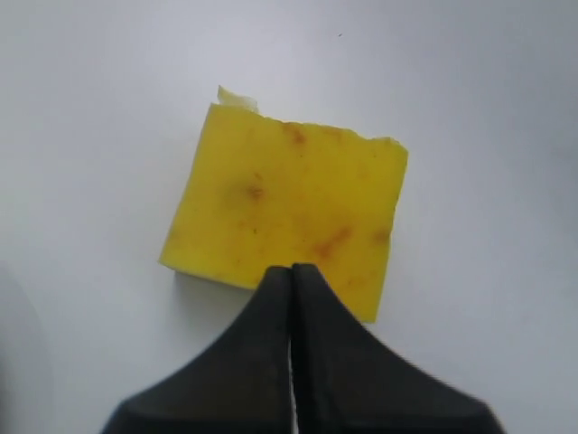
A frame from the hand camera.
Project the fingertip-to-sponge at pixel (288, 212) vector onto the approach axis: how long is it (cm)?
12.3
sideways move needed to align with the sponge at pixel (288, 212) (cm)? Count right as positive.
-0.1
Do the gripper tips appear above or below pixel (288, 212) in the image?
below
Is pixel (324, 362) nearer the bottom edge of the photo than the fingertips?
yes
